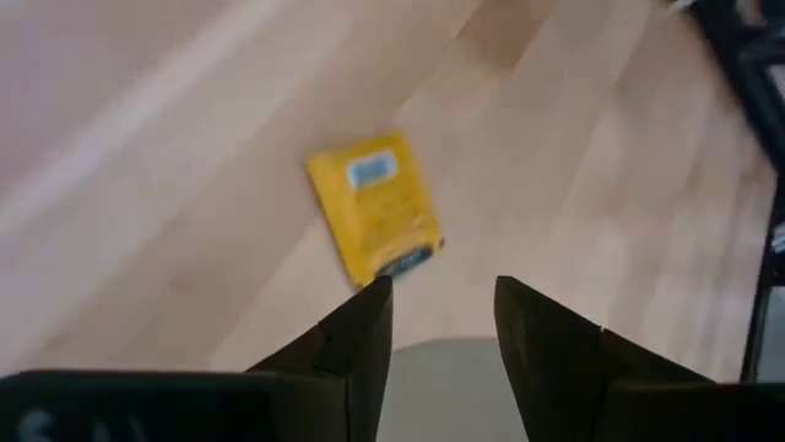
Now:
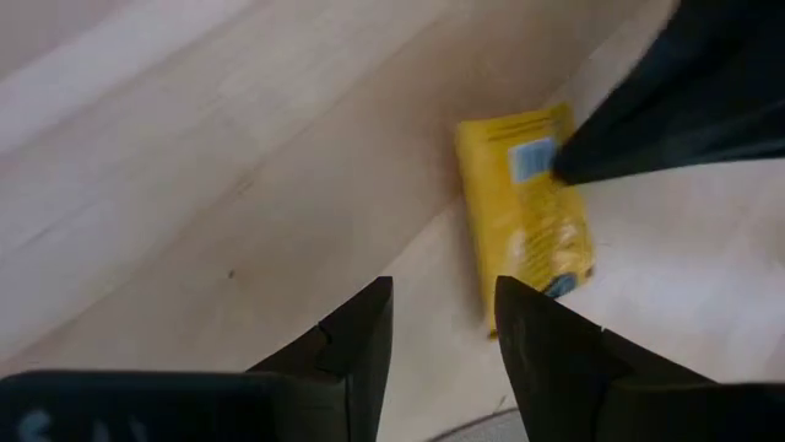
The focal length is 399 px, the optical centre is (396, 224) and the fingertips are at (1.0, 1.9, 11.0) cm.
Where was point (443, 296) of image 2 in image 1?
[330, 275]
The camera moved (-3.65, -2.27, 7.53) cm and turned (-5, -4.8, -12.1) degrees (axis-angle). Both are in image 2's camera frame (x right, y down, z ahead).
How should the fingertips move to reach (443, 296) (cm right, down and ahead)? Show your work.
Same point in image 1: (330, 275)
Lens distortion: small
Without the rotation = (330, 275) rotated by (5, 4.8, 12.1) degrees = (359, 229)
Parallax in x = 359 − 443 = -84 px
Pixels from centre = 359 − 396 = -37 px
Depth = (focal length × move right − pixels from centre × move ahead) / parallax = (399 × (-3.65) − (-37) × 7.53) / (-84) = (-1456.35 − (-278.61)) / (-84) = -1177.74 / (-84) = 14.0 cm
Right of the camera = (x − centre x) × depth / focal length = (443 − 396) × 14.0 / 399 = 1.6 cm
Down from the camera = (y − centre y) × depth / focal length = (296 − 224) × 14.0 / 399 = 2.5 cm
Offset = (right, down, depth) − fingertips = (1.6, 2.5, 14.0) − (1.0, 1.9, 11.0) = (0.6, 0.6, 3.0) cm
Between the fingers? no
